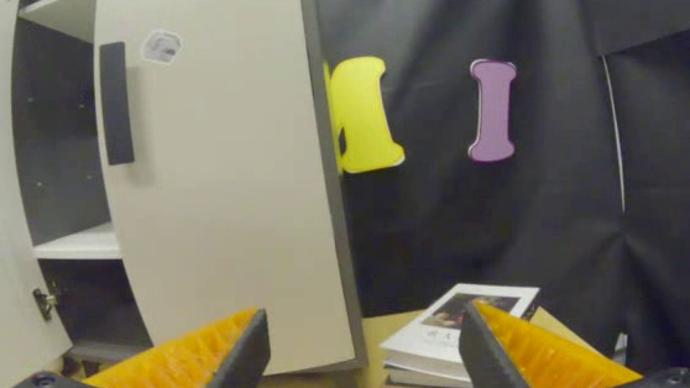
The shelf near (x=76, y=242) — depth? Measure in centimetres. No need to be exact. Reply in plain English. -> It's 54 cm away.
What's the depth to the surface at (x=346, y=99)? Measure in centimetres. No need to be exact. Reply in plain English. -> Looks like 89 cm.
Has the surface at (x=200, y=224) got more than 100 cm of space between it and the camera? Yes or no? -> No.
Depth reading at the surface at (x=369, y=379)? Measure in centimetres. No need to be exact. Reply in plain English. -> Estimated at 64 cm.
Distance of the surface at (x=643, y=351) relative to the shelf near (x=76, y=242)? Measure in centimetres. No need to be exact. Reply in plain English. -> Somewhere around 141 cm.
